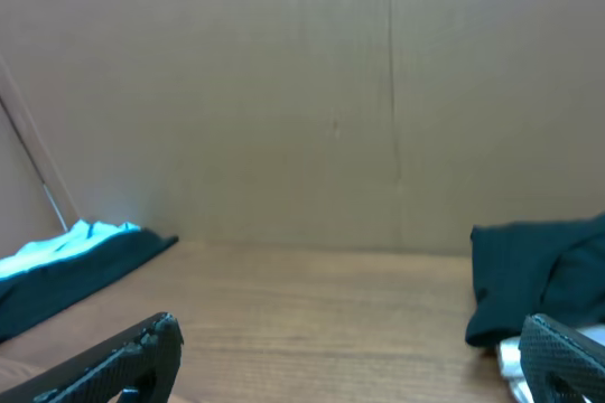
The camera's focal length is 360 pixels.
gripper advance needed to reach the black cloth at (x=552, y=268): 9.5 inches
required lateral move for the black cloth at (x=552, y=268): right
